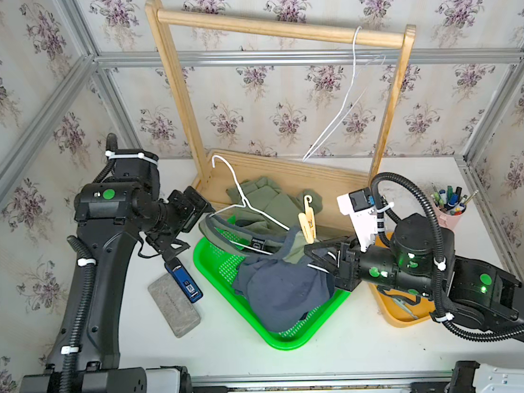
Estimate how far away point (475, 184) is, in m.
1.225
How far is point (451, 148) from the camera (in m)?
1.268
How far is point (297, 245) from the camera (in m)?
0.590
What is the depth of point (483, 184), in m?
1.223
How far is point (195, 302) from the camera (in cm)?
89.5
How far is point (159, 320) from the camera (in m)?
0.861
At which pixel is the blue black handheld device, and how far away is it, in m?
(194, 295), 0.883 m
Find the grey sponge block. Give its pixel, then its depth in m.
(182, 316), 0.842 m
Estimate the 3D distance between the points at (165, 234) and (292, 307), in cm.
35.1
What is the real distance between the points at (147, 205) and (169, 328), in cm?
46.6
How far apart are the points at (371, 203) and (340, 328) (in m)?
0.481
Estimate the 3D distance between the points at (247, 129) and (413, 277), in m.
0.866
